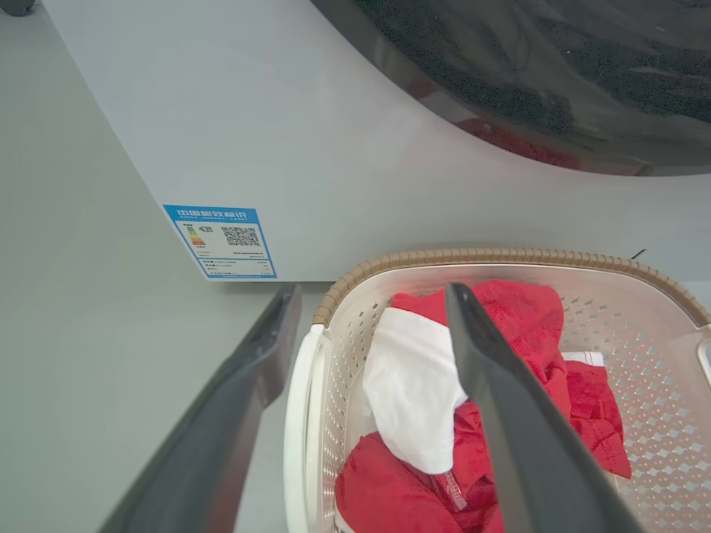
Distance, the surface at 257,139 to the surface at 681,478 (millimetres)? about 383 mm
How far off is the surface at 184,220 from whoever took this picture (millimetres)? about 333 mm
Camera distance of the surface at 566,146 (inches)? about 8 in
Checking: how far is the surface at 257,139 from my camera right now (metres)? about 0.25 m
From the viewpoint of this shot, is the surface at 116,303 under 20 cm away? no
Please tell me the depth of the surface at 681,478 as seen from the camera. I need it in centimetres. about 23 cm
